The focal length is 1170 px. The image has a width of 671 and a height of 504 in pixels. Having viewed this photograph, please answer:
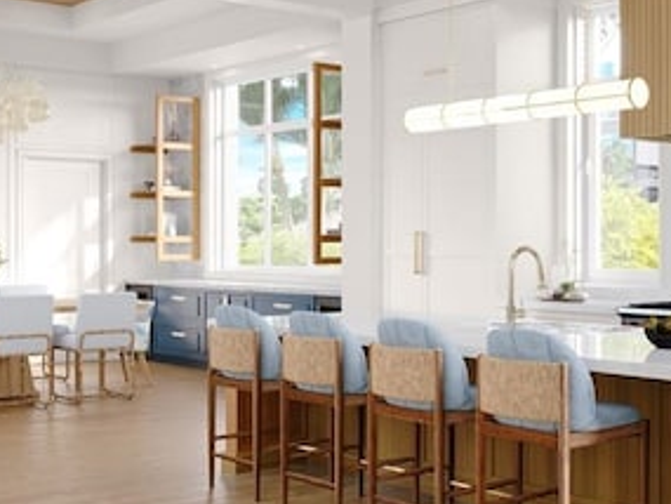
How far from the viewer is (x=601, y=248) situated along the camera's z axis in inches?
303

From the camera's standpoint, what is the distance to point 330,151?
34.1 ft

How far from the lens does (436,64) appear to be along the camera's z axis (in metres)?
7.84

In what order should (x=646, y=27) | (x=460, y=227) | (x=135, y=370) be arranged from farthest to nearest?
(x=135, y=370) > (x=460, y=227) > (x=646, y=27)

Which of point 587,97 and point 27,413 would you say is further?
point 27,413

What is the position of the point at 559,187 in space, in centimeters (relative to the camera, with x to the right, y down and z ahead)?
(151, -44, 781)

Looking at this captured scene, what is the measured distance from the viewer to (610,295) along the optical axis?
24.6ft

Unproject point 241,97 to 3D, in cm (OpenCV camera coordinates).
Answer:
(-92, -153, 1169)

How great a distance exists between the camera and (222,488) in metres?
5.69

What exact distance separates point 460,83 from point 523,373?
13.0ft

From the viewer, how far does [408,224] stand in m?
8.14

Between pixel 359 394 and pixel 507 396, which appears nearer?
pixel 507 396

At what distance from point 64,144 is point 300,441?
21.1ft

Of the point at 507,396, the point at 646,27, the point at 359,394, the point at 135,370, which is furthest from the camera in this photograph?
the point at 135,370

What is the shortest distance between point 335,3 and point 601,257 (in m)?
2.53

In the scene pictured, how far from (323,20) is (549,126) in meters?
2.31

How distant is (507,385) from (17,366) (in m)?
5.73

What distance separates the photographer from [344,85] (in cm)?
856

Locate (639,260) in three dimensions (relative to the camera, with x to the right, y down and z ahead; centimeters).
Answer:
(195, 5, 743)

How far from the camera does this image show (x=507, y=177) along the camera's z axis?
7538 mm

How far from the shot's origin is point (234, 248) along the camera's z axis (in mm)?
11899

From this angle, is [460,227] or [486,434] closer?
[486,434]

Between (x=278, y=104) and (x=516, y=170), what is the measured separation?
4070mm
